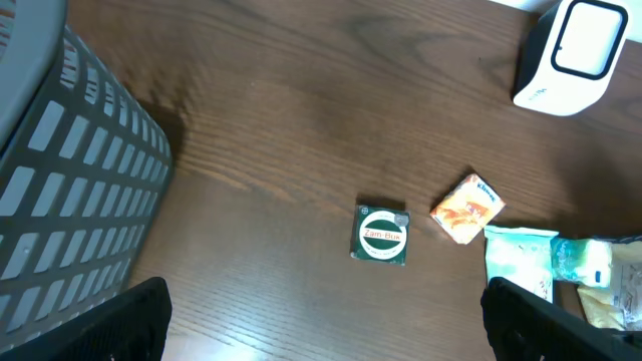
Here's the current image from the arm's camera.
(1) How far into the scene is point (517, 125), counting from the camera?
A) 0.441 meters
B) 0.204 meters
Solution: A) 0.441 meters
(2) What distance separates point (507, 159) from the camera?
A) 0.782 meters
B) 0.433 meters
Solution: B) 0.433 meters
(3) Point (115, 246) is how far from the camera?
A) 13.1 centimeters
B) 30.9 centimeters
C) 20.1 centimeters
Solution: B) 30.9 centimeters
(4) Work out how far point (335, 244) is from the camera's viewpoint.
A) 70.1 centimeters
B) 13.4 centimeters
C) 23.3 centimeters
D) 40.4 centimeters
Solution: D) 40.4 centimeters
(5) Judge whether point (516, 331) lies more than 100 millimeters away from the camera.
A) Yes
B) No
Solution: B) No
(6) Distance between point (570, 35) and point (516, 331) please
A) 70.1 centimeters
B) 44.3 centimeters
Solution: B) 44.3 centimeters
